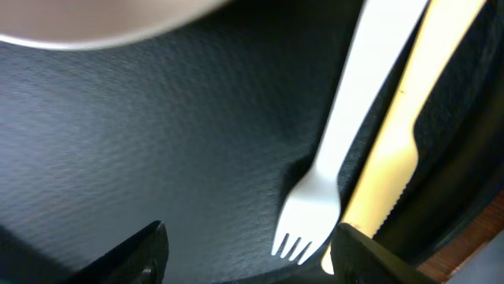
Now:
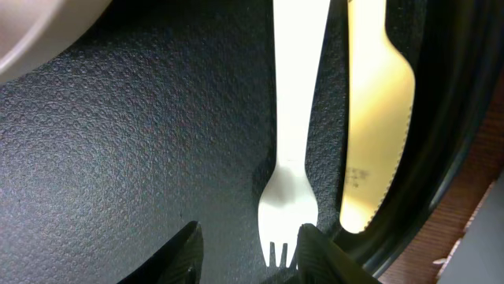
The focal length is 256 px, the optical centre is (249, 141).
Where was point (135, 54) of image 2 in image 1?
[221, 46]
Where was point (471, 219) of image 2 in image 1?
[457, 268]
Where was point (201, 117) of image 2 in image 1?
[258, 116]
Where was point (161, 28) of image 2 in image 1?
[251, 30]
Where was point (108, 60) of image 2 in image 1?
[194, 42]
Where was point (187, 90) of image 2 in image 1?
[255, 89]
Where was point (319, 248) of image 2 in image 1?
on the gripper
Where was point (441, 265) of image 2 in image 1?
out of view
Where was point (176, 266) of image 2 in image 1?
on the gripper
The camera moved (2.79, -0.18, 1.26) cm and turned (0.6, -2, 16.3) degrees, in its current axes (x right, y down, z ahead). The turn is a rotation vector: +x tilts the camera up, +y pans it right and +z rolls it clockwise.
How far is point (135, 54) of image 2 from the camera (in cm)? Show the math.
In image 1: (221, 46)
Lens distortion: small
With the camera's turn undone = (221, 46) rotated by (-0.6, 2, -16.3) degrees = (205, 60)
Parallax in x = 205 - 135 = 70 px
Pixels from centre = 205 - 249 = -44 px
Depth = (focal length · move right - pixels from centre · move ahead) / parallax = (256 · 2.79 - (-44) · 1.26) / 70 = (714.24 - (-55.44)) / 70 = 769.68 / 70 = 11.0 cm
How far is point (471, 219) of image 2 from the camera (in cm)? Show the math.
In image 1: (457, 268)
Lens distortion: small
With the camera's turn undone = (457, 268) rotated by (-0.6, 2, -16.3) degrees = (502, 208)
Parallax in x = 502 - 471 = 31 px
Pixels from centre = 502 - 249 = 253 px
Depth = (focal length · move right - pixels from centre · move ahead) / parallax = (256 · 2.79 - 253 · 1.26) / 31 = (714.24 - 318.78) / 31 = 395.46 / 31 = 12.8 cm
